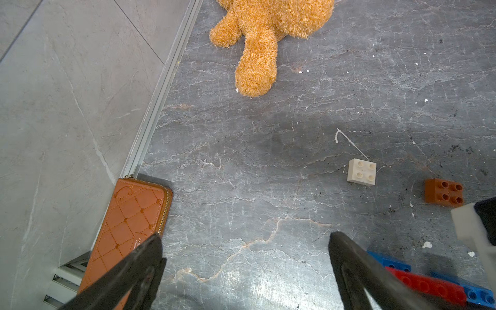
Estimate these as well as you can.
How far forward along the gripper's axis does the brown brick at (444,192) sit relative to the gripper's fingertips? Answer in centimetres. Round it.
13 cm along the approach axis.

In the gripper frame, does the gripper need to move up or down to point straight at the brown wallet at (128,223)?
It's down in the gripper's frame.

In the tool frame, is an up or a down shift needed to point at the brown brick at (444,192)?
You'd move down.

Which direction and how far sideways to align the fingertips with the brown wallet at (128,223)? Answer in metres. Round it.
0.19 m left, approximately.

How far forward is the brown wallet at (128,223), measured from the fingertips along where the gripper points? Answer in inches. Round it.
Approximately 5 in.

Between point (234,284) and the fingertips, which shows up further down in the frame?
In the frame, point (234,284) appears further down.

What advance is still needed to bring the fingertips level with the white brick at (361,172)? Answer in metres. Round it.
0.16 m ahead.

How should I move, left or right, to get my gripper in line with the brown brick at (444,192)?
Right!

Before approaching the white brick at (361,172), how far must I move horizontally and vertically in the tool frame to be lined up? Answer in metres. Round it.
Move the gripper 0.17 m right and 0.06 m down.

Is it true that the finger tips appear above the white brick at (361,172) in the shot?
No.

